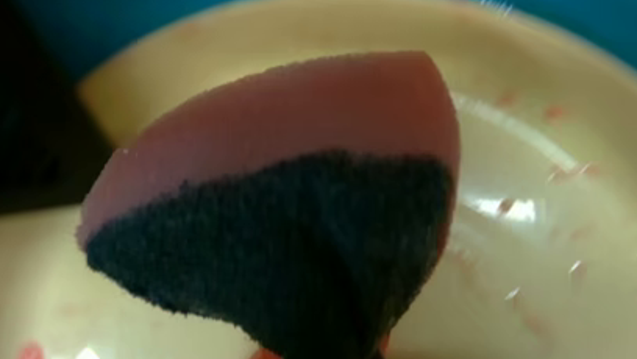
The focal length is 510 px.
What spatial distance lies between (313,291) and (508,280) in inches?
2.39

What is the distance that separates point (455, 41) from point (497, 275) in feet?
0.177

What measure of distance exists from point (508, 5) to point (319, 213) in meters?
0.078

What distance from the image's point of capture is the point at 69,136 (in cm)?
10.1

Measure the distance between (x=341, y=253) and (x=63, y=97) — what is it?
0.061 metres

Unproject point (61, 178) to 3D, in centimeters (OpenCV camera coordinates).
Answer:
(-5.3, 0.0, 10.6)

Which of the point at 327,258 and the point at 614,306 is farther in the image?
the point at 614,306

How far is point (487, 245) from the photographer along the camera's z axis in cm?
11.5

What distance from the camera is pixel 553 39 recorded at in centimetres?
10.9

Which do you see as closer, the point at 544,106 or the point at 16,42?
the point at 16,42

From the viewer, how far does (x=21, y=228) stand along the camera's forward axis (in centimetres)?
12.0

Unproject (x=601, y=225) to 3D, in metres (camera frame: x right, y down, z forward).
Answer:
(0.064, 0.010, 0.112)

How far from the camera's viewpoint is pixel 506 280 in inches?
4.49

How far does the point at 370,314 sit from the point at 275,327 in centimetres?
1.4

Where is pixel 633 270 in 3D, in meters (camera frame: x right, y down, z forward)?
(0.071, 0.021, 0.112)

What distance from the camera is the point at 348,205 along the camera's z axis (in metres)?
0.073

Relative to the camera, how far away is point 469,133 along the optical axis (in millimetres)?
116

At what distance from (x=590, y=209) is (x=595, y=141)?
0.016 metres

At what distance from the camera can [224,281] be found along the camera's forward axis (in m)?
0.075

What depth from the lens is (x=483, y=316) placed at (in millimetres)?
114

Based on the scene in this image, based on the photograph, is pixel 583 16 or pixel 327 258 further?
pixel 583 16
